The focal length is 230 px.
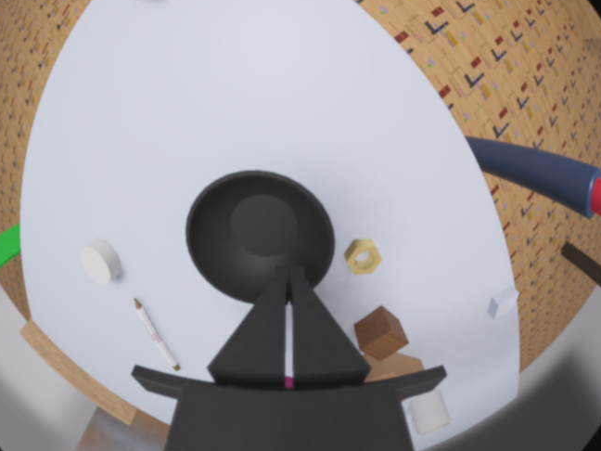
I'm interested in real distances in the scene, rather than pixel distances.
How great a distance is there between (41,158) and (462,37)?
4.048 ft

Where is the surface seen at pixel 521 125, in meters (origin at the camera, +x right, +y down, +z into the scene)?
(1.060, -0.463, 0.654)

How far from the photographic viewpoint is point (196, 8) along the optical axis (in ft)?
0.341

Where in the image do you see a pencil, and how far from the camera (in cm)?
[156,335], 22.6 cm

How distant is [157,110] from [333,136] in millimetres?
135

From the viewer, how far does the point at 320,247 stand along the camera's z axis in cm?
15.8

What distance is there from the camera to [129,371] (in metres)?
0.298

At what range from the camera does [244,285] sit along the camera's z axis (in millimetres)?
169

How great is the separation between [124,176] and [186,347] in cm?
21.9

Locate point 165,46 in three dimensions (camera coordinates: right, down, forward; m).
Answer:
(-0.101, -0.136, 0.115)

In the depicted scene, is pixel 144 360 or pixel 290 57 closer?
pixel 290 57

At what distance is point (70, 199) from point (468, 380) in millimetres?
749

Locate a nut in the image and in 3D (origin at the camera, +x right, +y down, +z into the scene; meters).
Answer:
(364, 264), at (0.053, 0.032, 0.184)

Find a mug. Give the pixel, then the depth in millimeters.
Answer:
(428, 413), 277 millimeters

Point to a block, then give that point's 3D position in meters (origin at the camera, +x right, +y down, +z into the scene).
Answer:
[380,334], at (0.073, 0.098, 0.183)

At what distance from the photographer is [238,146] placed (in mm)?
151

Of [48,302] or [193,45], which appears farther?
[48,302]

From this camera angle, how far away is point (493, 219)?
176mm

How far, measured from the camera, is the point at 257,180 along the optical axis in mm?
144

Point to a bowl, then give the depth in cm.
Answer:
[257,233], 17.3 cm

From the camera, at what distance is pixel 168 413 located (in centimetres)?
38.7
